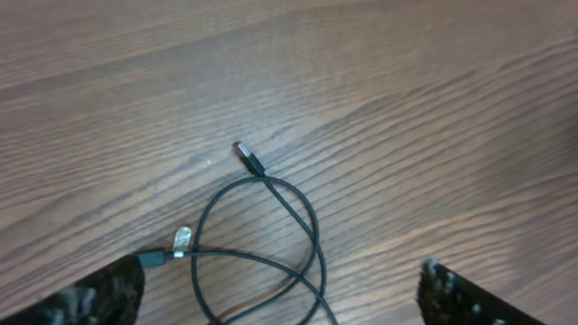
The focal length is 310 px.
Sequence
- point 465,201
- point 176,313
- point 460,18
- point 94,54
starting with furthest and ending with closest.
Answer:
point 460,18 > point 465,201 > point 94,54 > point 176,313

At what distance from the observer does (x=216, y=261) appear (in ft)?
0.784

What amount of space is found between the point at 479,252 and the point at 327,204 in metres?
0.145

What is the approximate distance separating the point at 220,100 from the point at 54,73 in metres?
0.131

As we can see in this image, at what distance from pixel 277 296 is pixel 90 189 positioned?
0.165 meters

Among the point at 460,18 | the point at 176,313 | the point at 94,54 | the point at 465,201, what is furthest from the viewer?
the point at 460,18

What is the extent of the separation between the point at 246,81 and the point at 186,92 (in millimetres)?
50

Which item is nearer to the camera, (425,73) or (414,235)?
(414,235)

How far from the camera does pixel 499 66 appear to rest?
1.014 ft

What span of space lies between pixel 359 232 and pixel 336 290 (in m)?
0.050

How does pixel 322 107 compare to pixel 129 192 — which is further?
pixel 322 107

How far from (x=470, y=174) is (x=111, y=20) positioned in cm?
34.2

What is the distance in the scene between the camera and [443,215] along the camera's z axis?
27.4 cm

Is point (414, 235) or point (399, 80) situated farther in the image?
point (399, 80)

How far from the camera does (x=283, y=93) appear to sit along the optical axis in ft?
0.883

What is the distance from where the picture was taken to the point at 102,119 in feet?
0.795

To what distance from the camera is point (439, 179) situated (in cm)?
27.9

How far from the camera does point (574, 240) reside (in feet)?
0.956

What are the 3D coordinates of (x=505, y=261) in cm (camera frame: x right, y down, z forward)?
(19.5, 8.9, 27.7)

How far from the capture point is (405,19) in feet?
0.986

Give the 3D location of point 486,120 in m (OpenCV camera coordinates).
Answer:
(0.189, -0.040, 0.297)

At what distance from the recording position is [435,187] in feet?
0.910

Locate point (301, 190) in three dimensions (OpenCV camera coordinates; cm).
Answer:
(1.0, 2.3, 25.8)
